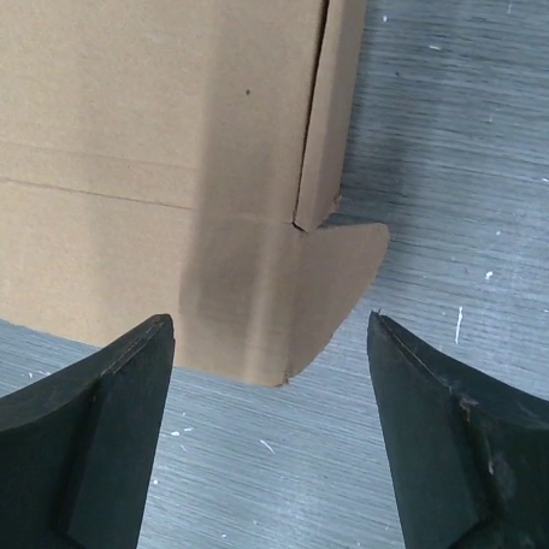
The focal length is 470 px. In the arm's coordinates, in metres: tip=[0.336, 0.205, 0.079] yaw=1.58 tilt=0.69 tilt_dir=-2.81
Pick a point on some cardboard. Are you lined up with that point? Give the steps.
Cardboard: pixel (119, 142)
Going straight down, the gripper lands at: (266, 322)
Gap right in the picture ≈ -0.044 m
Gap up in the picture ≈ 0.055 m
Picture right, in the arm's axes = (cos(yaw), sin(yaw)) = (cos(1.58), sin(1.58)) = (-0.009, 1.000)
Picture up, in the arm's axes = (-sin(yaw), cos(yaw)) = (-1.000, -0.009)
Move = gap right × picture right + gap up × picture up = -0.044 × (-0.009, 1.000) + 0.055 × (-1.000, -0.009) = (-0.055, -0.044) m
New position = tip + move = (0.336, 0.205) + (-0.055, -0.044) = (0.281, 0.161) m
Length of the move = √((-0.055)² + (-0.044)²) = 0.070 m
Lined up (within 0.02 m)? 0.070 ≥ 0.02, so no
